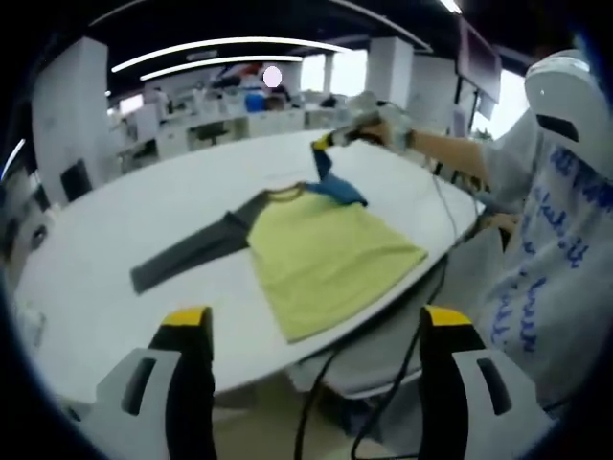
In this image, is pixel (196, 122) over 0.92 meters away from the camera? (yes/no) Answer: yes
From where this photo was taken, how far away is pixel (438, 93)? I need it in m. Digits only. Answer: 3.28
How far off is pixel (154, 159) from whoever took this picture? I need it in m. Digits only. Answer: 2.69
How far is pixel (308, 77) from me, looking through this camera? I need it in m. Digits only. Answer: 4.77
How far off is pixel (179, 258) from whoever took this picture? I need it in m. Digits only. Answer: 0.39
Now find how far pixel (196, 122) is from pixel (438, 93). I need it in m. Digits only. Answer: 4.80
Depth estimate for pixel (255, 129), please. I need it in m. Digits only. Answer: 2.28
